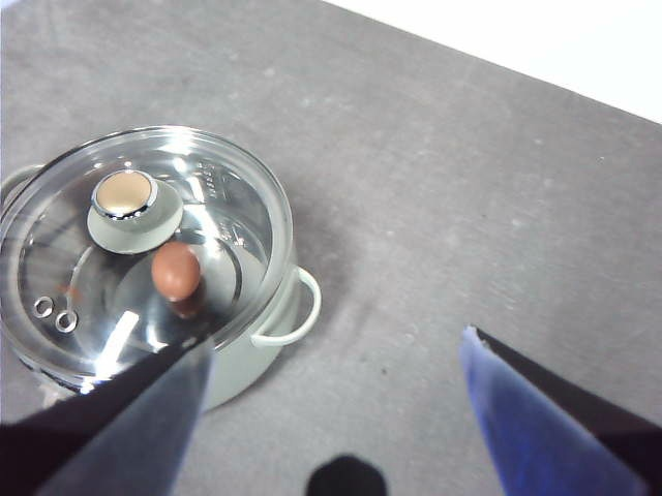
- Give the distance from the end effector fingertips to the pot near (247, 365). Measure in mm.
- 280 millimeters
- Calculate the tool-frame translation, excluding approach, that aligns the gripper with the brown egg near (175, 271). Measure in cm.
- Left 14.8 centimeters / down 10.2 centimeters
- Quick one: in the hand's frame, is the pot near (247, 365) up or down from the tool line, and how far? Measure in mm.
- Down 163 millimeters
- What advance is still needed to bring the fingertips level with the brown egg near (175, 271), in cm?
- 27.2 centimeters
